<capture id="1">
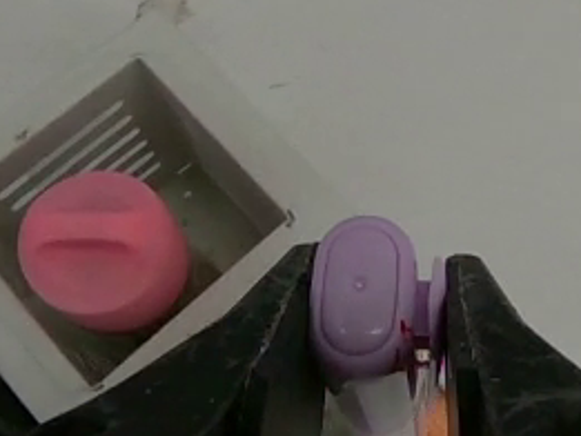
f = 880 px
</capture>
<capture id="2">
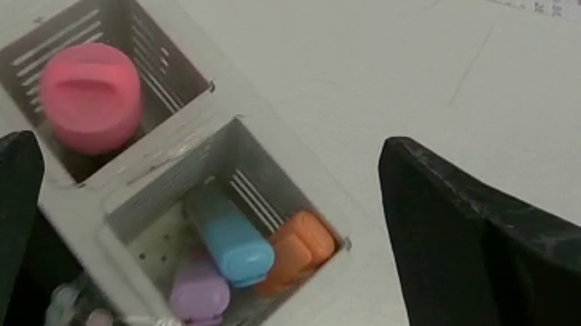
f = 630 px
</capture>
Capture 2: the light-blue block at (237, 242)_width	1 inch
